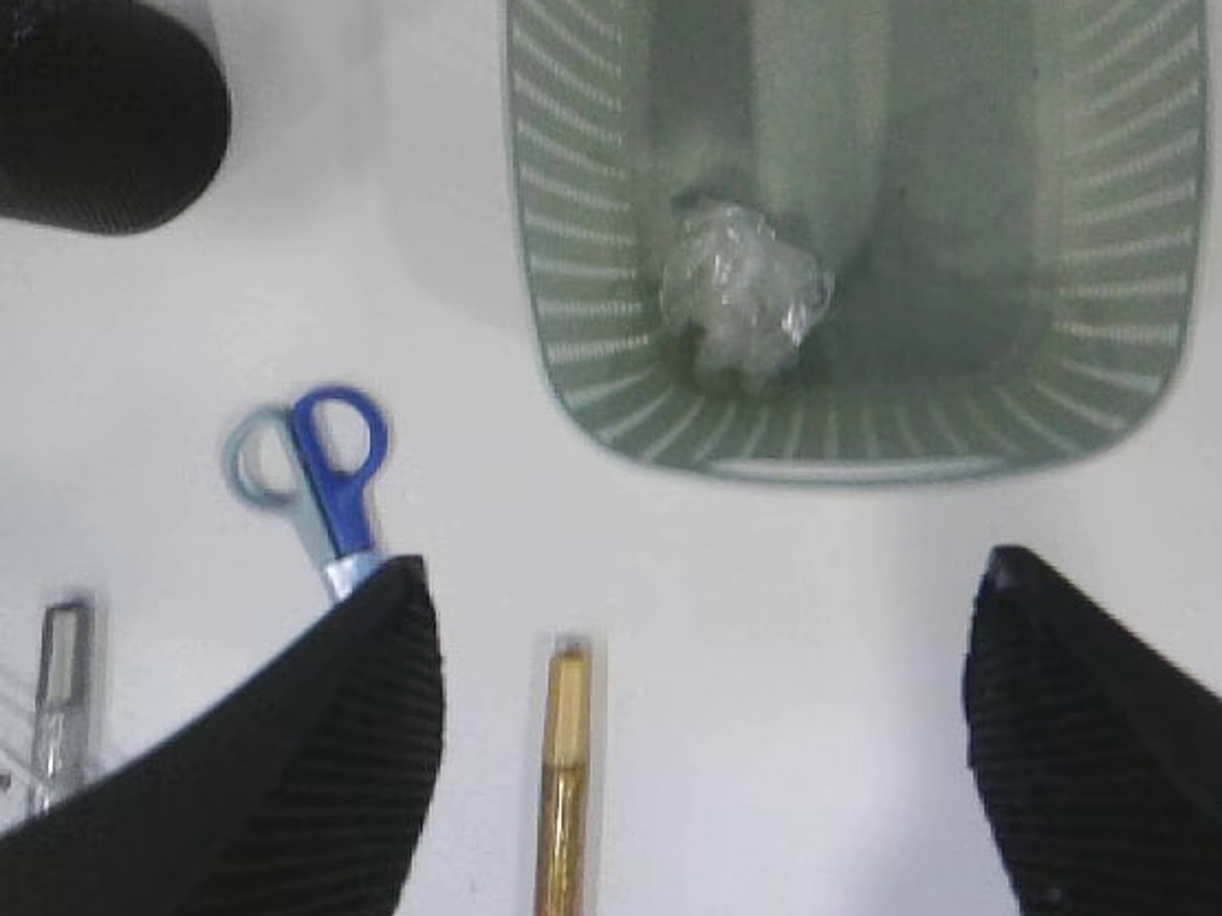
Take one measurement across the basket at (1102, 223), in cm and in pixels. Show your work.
Actual span ≈ 15.8 cm
Edge pixels: (514, 177), (1203, 177)
Span in pixels = 1203 − 514 = 689 px
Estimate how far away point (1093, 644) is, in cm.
9.4
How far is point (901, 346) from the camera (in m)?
0.332
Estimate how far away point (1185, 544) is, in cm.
32.4
